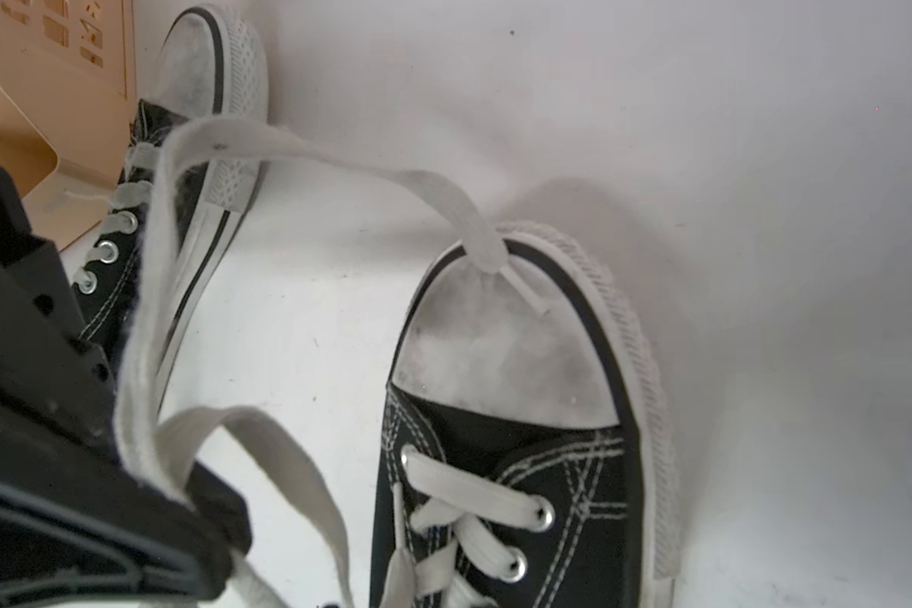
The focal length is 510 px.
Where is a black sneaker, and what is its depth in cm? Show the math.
Position in the image: (528, 459)
Edge pixels: (377, 503), (677, 523)
Span in the image = √((677 - 377)² + (523 - 503)²) = 301 px
Physical span ≈ 8.5 cm
Depth = focal length · physical span / span in the image = 510 · 8.5 / 301 = 14.4 cm
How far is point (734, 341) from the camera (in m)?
0.146
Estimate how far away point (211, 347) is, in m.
0.267
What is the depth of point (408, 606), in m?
0.143
